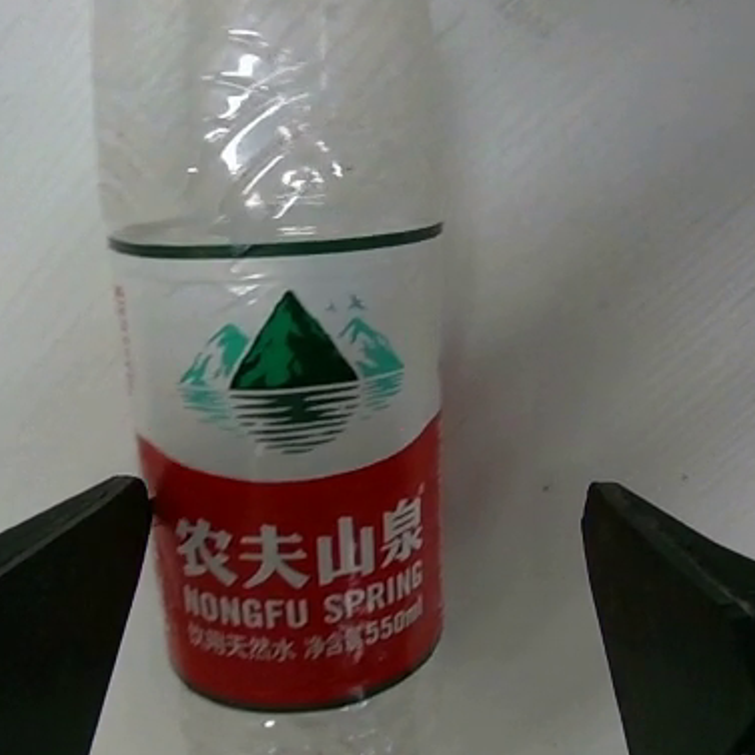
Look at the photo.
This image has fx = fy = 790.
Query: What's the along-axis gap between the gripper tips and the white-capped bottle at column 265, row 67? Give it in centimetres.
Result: 8.4 cm
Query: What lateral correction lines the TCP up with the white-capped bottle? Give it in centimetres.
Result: left by 2.2 cm
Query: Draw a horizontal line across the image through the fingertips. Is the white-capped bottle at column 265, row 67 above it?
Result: yes
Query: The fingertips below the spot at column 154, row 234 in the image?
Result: yes
